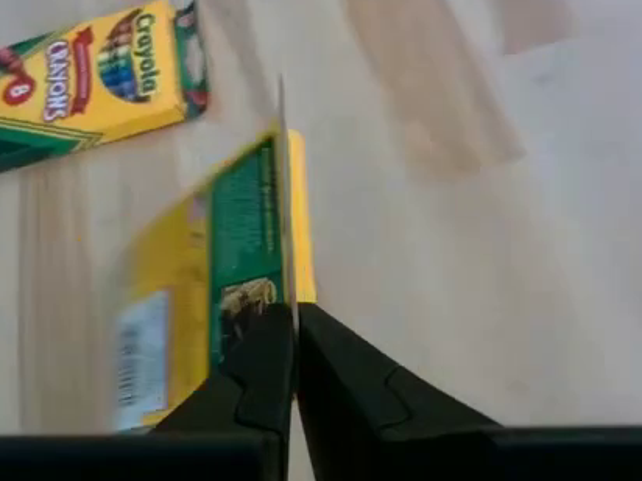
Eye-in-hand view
Prompt: the depth at pixel (309,181), in meters?
Response: 0.207 meters

Prompt: please estimate depth for pixel (52,430)
Use meters.
Response: 0.175 meters

Prompt: If I'm looking through this camera, how far away is pixel (399,94), in meters?
Response: 0.219 meters

Prompt: what's the real distance pixel (52,430) to pixel (557,94)
Use meters.
Response: 0.232 meters

Prompt: Depth reading at pixel (557,94), in meters?
Response: 0.212 meters

Prompt: camera-to-pixel (178,10) minus camera-to-pixel (602,165), in meters?
Response: 0.054 meters

